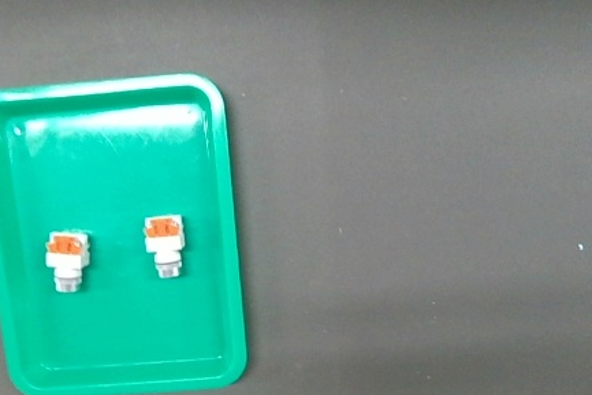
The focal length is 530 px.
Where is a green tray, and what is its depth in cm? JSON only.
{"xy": [89, 157], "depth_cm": 56.8}
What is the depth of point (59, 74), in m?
0.554
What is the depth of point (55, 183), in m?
0.573
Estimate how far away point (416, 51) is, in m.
0.543
